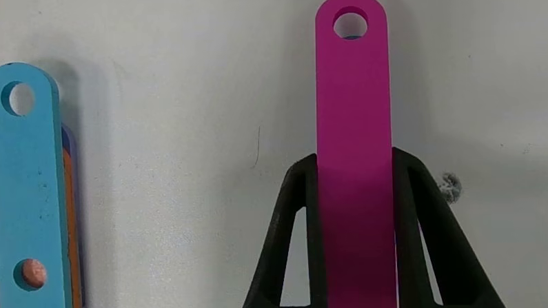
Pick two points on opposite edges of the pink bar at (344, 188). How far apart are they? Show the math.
True span ~ 2.0 cm
Edge pixels: (317, 190), (392, 187)
Apparent span = sqrt((392 - 317)**2 + (190 - 187)**2) = 75 px
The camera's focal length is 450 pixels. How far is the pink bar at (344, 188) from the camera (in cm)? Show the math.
Distance = focal length * true span / apparent span = 450 * 2.0 / 75 = 12.0 cm
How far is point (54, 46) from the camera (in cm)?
13.4
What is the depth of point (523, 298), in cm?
13.7
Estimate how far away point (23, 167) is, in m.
0.125
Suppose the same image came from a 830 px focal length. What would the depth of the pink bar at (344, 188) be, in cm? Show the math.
Distance = focal length * true span / apparent span = 830 * 2.0 / 75 = 22.1 cm
